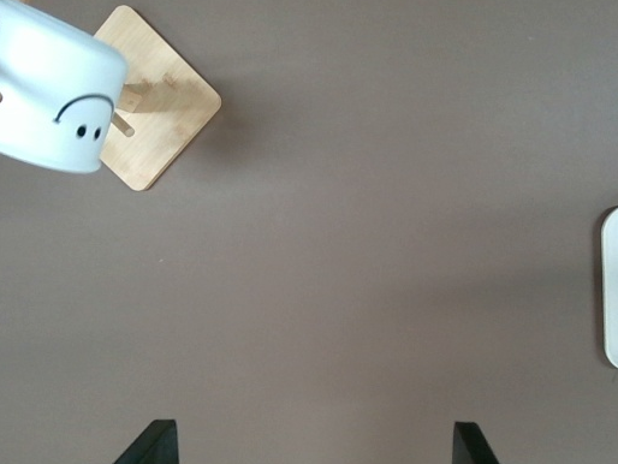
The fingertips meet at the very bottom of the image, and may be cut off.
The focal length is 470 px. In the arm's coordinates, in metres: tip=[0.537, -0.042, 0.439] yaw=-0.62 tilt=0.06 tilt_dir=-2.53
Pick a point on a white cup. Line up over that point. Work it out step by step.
White cup: at (59, 78)
Going straight down, the gripper lands at: (344, 267)
Gap right in the picture ~ -0.175 m
Gap up in the picture ~ 0.168 m
Picture right, in the arm's axes = (cos(yaw), sin(yaw)) = (cos(-0.62), sin(-0.62)) = (0.814, -0.581)
Picture up, in the arm's axes = (-sin(yaw), cos(yaw)) = (0.581, 0.814)
Move = gap right * picture right + gap up * picture up = -0.175 * (0.814, -0.581) + 0.168 * (0.581, 0.814) = (-0.045, 0.238) m
Target = tip + move = (0.537, -0.042) + (-0.045, 0.238) = (0.492, 0.196) m
Distance to move = sqrt((-0.045)**2 + 0.238**2) = 0.242 m
Lined up already (within 0.02 m)? 0.242 >= 0.02, so no
